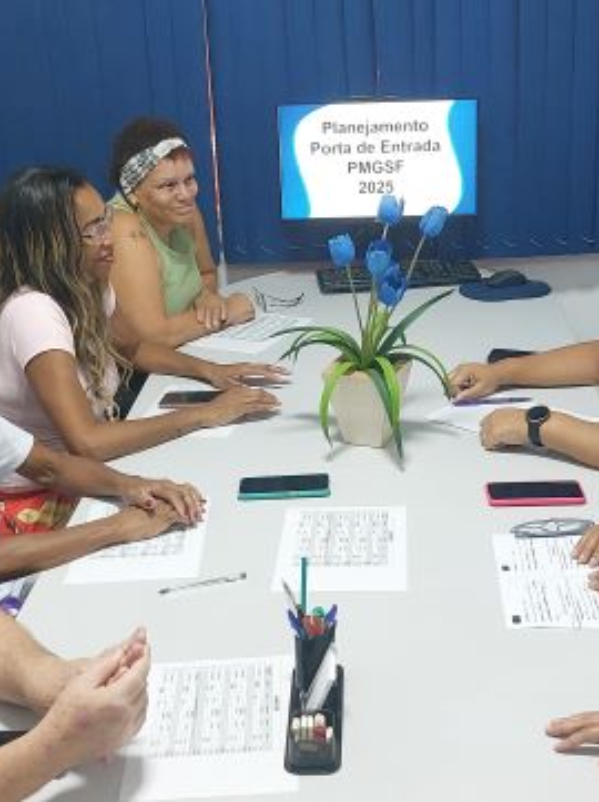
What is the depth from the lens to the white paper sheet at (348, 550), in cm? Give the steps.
Opposite edges: (275, 551), (407, 551)
Actual size across the line of sight ≈ 21.0 cm
Size in pixels = 407 − 275 = 132 px
Focal length ≈ 1120 px
Depth = focal length × actual size ÷ size in pixels = 1120 × 21.0 ÷ 132 = 178.2 cm
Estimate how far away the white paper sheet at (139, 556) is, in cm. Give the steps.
Opposite edges: (74, 518), (204, 542)
Actual size across the line of sight ≈ 21.0 cm
Size in pixels = √((204 − 74)² + (542 − 518)²) = 132 px
Depth = focal length × actual size ÷ size in pixels = 1120 × 21.0 ÷ 132 = 178.2 cm
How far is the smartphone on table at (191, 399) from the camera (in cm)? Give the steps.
Opposite edges: (162, 395), (224, 393)
Actual size across the line of sight ≈ 14.1 cm
Size in pixels = √((224 − 162)² + (395 − 393)²) = 62 px
Depth = focal length × actual size ÷ size in pixels = 1120 × 14.1 ÷ 62 = 254.7 cm
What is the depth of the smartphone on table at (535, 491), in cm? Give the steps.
Opposite edges: (485, 494), (584, 492)
Actual size across the line of sight ≈ 17.1 cm
Size in pixels = √((584 − 485)² + (494 − 492)²) = 99 px
Depth = focal length × actual size ÷ size in pixels = 1120 × 17.1 ÷ 99 = 193.5 cm
